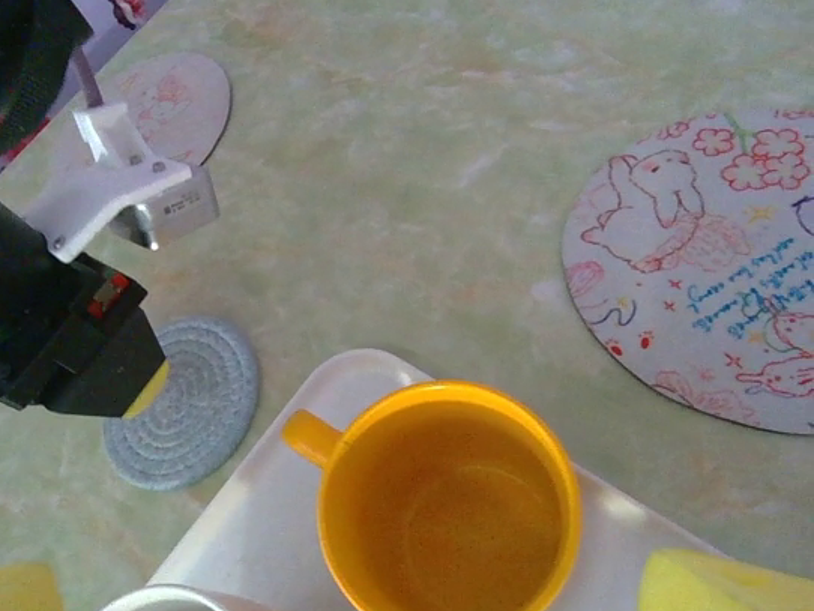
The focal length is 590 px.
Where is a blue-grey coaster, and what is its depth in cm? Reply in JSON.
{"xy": [194, 425], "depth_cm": 33.9}
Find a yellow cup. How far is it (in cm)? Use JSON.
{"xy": [448, 508], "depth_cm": 26.6}
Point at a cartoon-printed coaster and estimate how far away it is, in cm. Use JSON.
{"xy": [688, 234], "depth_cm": 29.2}
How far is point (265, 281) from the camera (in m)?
0.372
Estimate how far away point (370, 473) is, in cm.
22.3
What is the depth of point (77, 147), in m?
0.504
